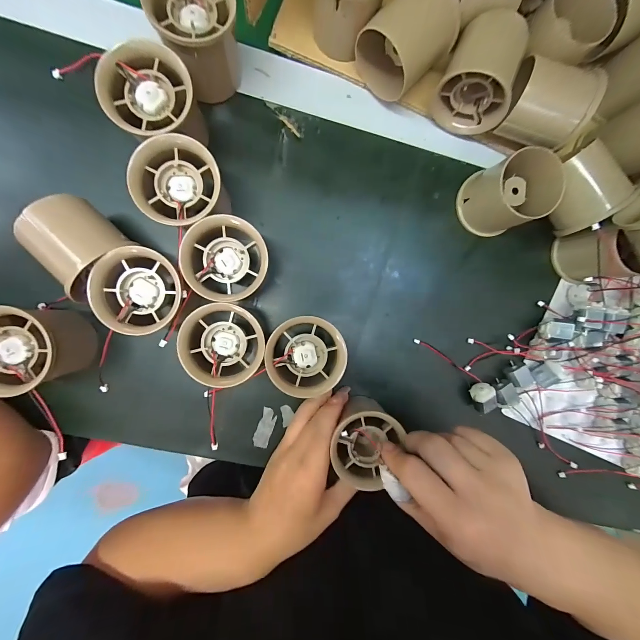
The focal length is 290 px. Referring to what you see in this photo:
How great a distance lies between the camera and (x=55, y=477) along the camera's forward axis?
441 mm

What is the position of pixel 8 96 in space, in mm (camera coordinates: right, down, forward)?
(-313, -224, 293)

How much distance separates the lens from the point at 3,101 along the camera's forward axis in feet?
0.960

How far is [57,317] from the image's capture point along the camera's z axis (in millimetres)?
203

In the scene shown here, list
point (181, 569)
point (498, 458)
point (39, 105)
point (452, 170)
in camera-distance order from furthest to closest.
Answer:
point (39, 105) → point (452, 170) → point (181, 569) → point (498, 458)

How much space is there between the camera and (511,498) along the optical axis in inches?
6.21

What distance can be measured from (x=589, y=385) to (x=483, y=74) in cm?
27.0

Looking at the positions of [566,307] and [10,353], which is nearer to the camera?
[10,353]

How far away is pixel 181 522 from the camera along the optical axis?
0.770 feet

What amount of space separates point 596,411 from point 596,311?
0.346 feet

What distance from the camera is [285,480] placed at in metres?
0.207

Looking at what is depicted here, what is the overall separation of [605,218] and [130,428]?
0.424 m

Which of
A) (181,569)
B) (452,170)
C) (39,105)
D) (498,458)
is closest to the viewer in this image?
(498,458)

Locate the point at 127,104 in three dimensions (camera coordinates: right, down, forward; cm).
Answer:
(-12.2, -13.6, 18.5)

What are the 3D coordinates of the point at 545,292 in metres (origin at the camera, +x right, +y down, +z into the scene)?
(0.210, -0.025, 0.272)

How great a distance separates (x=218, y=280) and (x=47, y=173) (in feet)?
1.091

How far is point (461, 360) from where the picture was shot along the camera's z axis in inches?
10.66

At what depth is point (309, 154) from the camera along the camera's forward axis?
0.789 ft

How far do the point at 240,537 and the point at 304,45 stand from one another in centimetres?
38.3

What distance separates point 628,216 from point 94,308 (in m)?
0.372

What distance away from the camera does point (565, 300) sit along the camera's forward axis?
10.56 inches

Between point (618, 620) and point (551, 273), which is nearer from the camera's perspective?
point (618, 620)

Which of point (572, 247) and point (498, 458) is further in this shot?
point (572, 247)
